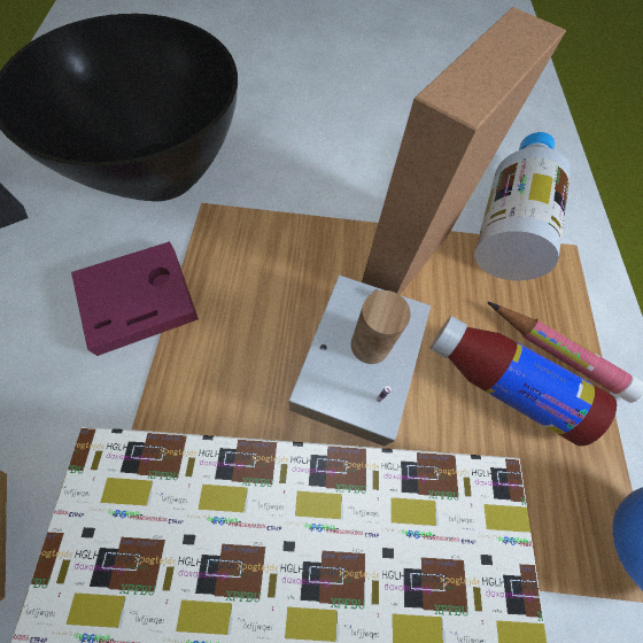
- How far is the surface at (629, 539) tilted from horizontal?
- 89°
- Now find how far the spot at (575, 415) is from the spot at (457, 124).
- 20.0 cm
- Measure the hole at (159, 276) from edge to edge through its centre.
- 1.7 cm
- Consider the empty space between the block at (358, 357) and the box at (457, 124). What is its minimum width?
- 0.6 cm
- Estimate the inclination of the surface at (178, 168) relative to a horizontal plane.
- 68°
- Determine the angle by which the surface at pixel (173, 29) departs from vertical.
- 12°
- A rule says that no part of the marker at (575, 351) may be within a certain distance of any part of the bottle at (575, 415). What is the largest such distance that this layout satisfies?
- 1.9 cm
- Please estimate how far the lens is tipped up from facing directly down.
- 24°
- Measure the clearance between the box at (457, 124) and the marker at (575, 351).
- 6.2 cm
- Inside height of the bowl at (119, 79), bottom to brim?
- 8.6 cm
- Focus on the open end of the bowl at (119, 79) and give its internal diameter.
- 17.0 cm
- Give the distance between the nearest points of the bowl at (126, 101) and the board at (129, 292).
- 3.8 cm
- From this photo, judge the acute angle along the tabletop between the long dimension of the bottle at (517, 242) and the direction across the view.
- 69°
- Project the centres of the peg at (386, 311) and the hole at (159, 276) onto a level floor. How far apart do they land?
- 17.7 cm
